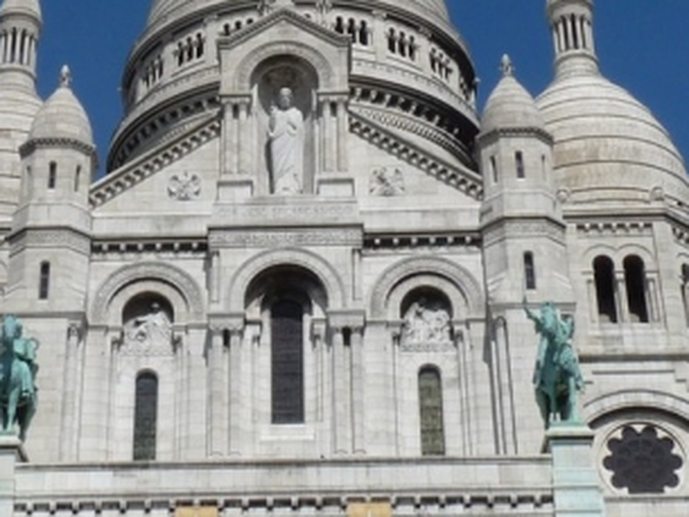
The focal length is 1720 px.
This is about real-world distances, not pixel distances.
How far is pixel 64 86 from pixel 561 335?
1586 centimetres

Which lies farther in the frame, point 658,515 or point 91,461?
point 658,515

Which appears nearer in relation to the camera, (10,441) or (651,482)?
(10,441)

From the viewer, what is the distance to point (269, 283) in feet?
131

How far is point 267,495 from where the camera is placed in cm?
3335

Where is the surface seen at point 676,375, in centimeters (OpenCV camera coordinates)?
(890, 312, 4713)

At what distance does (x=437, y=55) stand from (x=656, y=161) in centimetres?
844

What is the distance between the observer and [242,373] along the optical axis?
38656mm

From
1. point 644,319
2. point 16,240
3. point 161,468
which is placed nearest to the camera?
point 161,468

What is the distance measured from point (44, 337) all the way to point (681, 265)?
19.7m

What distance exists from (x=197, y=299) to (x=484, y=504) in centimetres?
943

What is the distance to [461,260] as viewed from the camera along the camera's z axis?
4028 cm

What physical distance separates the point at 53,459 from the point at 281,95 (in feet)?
37.2

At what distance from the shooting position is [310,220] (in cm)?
3996

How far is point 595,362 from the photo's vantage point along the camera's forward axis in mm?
47100

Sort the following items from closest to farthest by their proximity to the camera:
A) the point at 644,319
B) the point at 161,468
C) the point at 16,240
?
the point at 161,468, the point at 16,240, the point at 644,319

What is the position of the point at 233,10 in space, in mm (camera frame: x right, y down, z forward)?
(-3518, -7903, 54451)

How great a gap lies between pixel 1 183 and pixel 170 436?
15470 mm

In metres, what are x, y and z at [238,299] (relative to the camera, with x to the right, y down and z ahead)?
(-2.40, 0.91, 39.06)

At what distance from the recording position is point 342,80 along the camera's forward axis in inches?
1685

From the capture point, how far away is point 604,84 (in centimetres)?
5509

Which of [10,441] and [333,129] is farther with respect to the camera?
[333,129]

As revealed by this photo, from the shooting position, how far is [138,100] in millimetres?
54541
